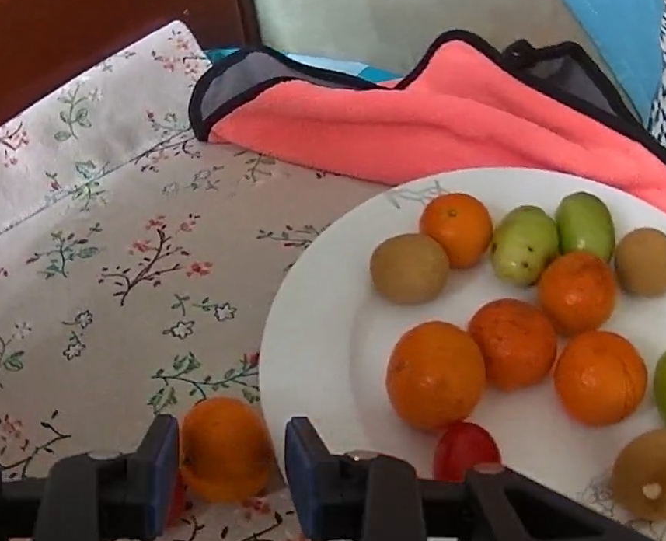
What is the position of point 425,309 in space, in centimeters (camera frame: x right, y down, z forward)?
(3.6, 1.5, 22.1)

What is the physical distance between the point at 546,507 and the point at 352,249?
0.552 feet

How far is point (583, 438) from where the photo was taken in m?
0.177

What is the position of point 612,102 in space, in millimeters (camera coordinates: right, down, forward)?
(163, -94, 294)

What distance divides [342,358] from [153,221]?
0.134m

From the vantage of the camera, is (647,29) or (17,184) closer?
(647,29)

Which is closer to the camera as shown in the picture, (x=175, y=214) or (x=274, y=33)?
(x=175, y=214)

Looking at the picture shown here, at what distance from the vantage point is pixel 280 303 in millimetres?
216

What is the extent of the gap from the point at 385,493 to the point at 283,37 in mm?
434

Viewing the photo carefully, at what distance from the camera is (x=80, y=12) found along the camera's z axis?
12.81 inches

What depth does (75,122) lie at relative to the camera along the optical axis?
32.3 cm

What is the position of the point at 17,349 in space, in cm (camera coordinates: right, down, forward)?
(-13.6, 3.4, 22.3)

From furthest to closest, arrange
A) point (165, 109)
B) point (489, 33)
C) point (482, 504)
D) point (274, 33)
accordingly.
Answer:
1. point (274, 33)
2. point (165, 109)
3. point (489, 33)
4. point (482, 504)

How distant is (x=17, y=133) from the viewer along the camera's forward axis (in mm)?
301

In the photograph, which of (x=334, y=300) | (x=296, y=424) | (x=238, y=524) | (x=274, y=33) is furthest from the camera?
(x=274, y=33)

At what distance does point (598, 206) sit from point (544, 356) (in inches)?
3.12

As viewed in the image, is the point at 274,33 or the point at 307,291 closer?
the point at 307,291

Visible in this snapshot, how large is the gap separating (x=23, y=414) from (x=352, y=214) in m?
0.160

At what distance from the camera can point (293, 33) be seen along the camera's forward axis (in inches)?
17.45

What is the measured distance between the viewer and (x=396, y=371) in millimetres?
178

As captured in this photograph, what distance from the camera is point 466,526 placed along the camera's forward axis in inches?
3.34

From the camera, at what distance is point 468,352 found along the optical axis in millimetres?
173
